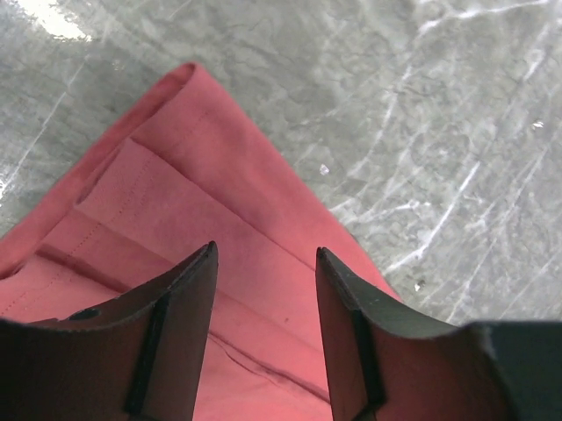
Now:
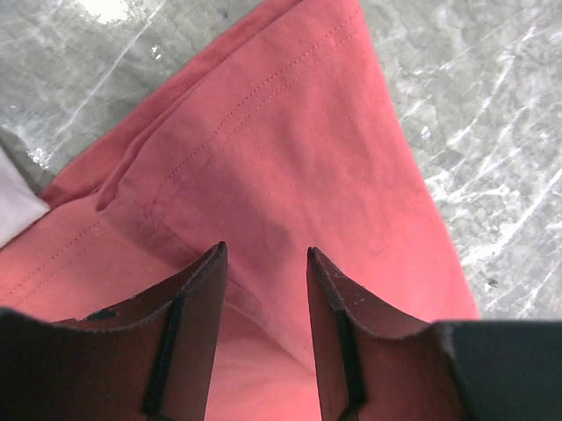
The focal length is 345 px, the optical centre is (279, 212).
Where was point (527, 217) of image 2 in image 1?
[443, 222]
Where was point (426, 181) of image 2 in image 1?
[332, 209]
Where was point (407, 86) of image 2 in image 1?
[297, 135]
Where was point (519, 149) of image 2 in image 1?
[421, 167]
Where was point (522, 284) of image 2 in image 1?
[452, 279]
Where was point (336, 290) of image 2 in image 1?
on the gripper
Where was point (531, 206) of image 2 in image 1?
[445, 212]
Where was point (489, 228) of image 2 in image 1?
[407, 237]
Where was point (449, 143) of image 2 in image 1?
[349, 174]
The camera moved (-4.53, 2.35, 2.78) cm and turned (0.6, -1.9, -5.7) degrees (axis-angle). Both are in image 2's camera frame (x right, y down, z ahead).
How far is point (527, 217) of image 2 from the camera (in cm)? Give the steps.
Same point in image 1: (443, 222)
Lens distortion: small
Corrected for the turn = (443, 222) rotated by (-0.6, 1.9, 5.7) degrees = (455, 243)
Shift in x = 455 - 527 = -72 px
Pixels from centre = 455 - 279 = 176 px
Depth = (focal length × move right - pixels from centre × move ahead) / shift = (345 × (-4.53) - 176 × 2.78) / (-72) = (-1562.85 - 489.28) / (-72) = -2052.13 / (-72) = 28.5 cm
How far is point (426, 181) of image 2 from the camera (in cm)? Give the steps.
Same point in image 1: (332, 209)
Lens distortion: small
Corrected for the turn = (332, 209) rotated by (-0.6, 1.9, 5.7) degrees = (344, 218)
Shift in x = 344 - 426 = -82 px
Pixels from centre = 344 - 279 = 65 px
Depth = (focal length × move right - pixels from centre × move ahead) / shift = (345 × (-4.53) - 65 × 2.78) / (-82) = (-1562.85 - 180.7) / (-82) = -1743.55 / (-82) = 21.3 cm
